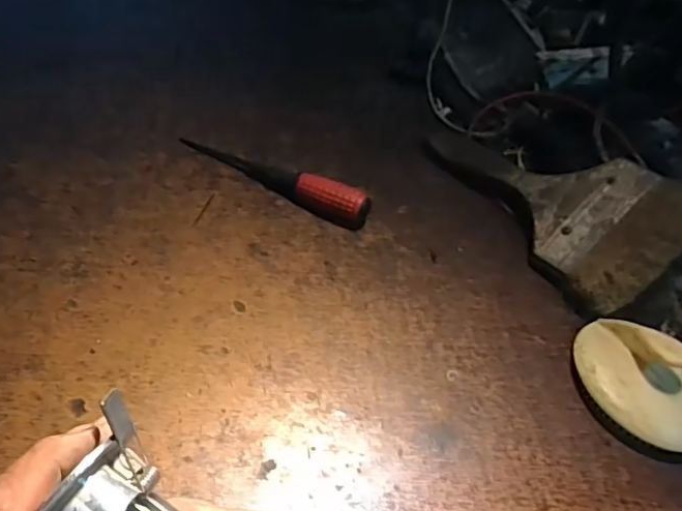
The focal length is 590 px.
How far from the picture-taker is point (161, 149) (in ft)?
1.63

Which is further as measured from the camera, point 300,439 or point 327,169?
point 327,169

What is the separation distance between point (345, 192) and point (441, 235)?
0.276 ft

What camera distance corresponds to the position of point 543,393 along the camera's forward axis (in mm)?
404

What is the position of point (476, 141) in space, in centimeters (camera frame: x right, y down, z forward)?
(10.9, -9.2, 54.9)

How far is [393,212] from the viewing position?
0.49 m

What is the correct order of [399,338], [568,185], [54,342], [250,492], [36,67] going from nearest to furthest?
1. [250,492]
2. [54,342]
3. [399,338]
4. [568,185]
5. [36,67]

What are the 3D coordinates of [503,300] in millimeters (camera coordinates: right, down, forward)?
(113, 35, 449)

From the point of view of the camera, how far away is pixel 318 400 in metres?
0.36

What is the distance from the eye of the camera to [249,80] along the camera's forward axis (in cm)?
56.8

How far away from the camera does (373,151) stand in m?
0.54

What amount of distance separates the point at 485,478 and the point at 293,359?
0.444 ft

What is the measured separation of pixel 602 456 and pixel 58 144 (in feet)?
1.53

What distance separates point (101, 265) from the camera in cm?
40.2

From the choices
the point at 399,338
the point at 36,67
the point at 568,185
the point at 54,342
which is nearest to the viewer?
the point at 54,342

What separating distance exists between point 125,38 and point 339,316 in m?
0.39

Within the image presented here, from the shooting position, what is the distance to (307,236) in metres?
0.46

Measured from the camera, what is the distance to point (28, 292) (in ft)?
1.23

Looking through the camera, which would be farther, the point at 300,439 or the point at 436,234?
the point at 436,234

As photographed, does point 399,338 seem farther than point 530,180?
No

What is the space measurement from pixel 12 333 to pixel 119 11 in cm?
43.1

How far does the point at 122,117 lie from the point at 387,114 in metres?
0.24

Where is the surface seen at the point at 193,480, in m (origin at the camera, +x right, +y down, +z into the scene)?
(-0.084, 0.128, 0.312)
